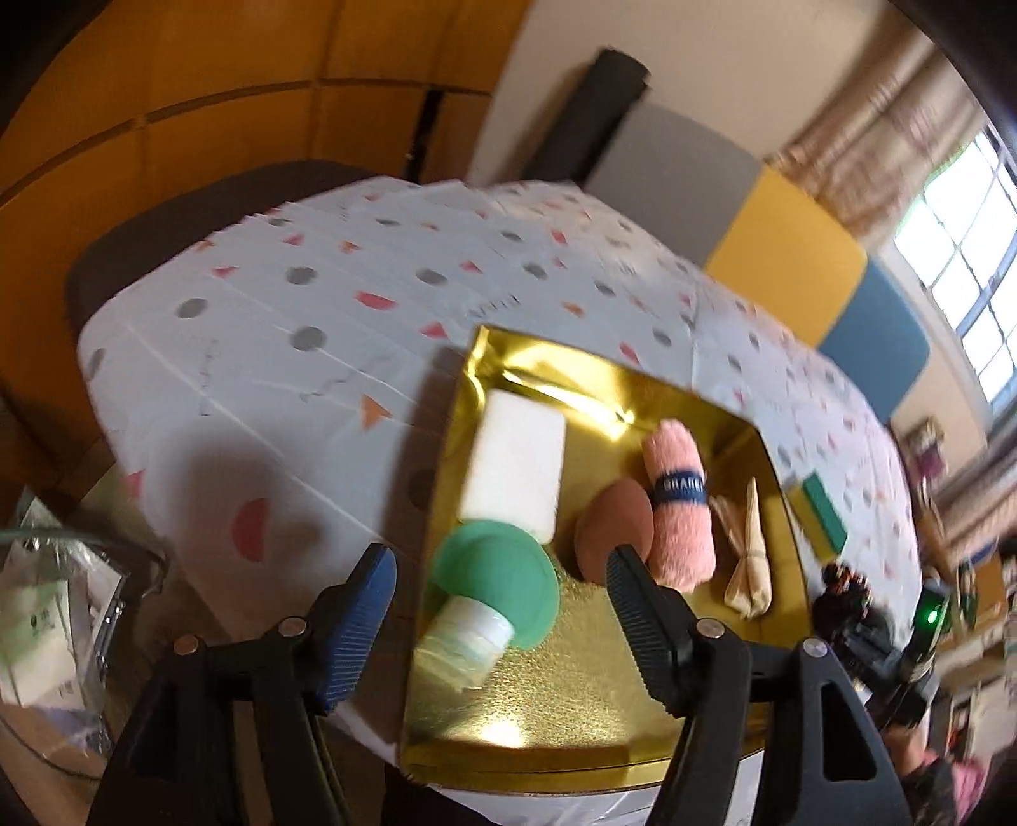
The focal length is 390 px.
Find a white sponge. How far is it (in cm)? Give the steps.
Pixel: (515, 471)
Opposite edges: (471, 453), (561, 478)
Size in the image = sqrt((561 - 471)^2 + (478 - 453)^2) = 93 px
Actual size ≈ 5.9 cm
Distance from the camera = focal length * actual size / size in the image = 390 * 5.9 / 93 = 24.7 cm
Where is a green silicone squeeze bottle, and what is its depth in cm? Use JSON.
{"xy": [493, 585], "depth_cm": 18.0}
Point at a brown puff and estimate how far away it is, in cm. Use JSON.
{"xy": [614, 531], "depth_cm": 21.2}
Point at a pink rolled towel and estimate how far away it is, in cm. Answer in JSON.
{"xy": [681, 502], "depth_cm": 24.2}
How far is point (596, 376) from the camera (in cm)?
30.2
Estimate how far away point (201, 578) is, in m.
0.161
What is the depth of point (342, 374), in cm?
26.9
